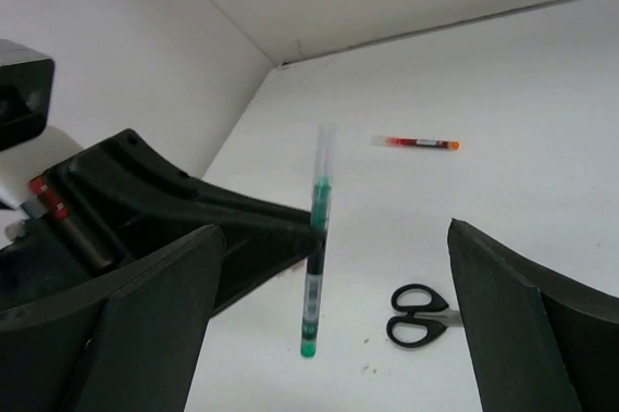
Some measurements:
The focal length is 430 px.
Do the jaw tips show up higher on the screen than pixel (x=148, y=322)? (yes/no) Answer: yes
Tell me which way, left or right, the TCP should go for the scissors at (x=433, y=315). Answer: right
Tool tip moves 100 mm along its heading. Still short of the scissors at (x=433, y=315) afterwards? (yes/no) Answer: no
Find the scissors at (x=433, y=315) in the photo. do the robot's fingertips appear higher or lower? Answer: higher
